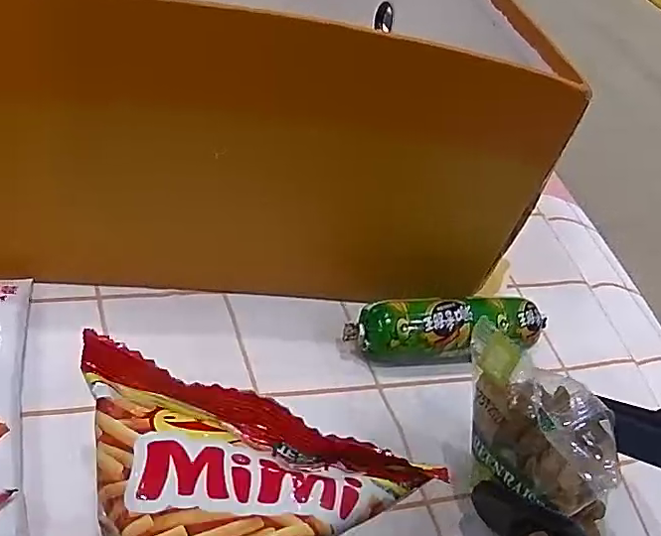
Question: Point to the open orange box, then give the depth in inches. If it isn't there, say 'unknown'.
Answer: (126, 150), 8.7 inches

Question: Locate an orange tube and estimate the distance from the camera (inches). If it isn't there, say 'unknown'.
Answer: unknown

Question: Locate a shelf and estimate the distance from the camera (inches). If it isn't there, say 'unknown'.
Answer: unknown

